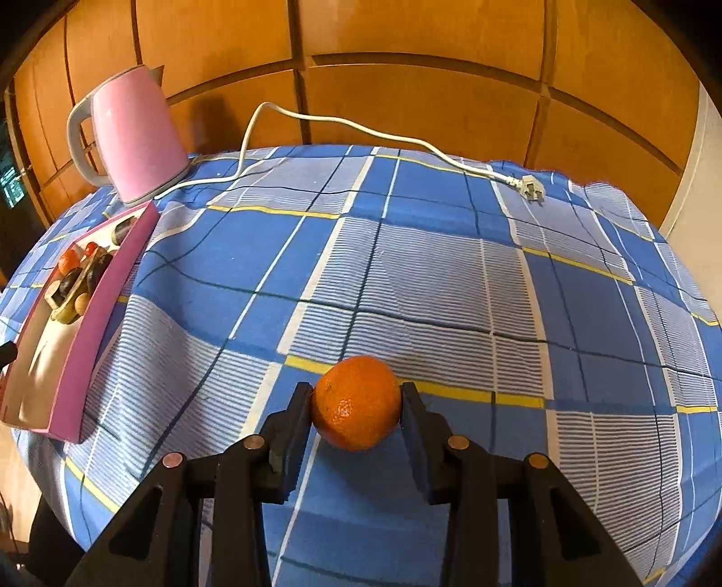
<question>Which one is deeper in the image, the held orange at <357, 401> or the checked cloth at <428, 279>? Reply in plain English.</question>
<answer>The checked cloth, by depth.</answer>
<question>Measure how much further back the spot at <535, 301> is relative to the spot at <141, 440>. No need to be exact. Reply in plain English.</question>
<answer>Something like 9 centimetres.</answer>
<question>Tell me the distance from the viewpoint to the spot at <293, 521>. No need to be exact. Reply in plain English.</question>
<answer>It's roughly 10 centimetres from the lens.</answer>
<question>Estimate depth: the spot at <502, 172>. No need to be exact. Reply in plain English.</question>
<answer>33 centimetres.</answer>
<question>Estimate how far the held orange at <357, 401> lies from the checked cloth at <428, 279> in the physical scene. No need to be exact. Reply in plain English.</question>
<answer>I get 13 centimetres.</answer>
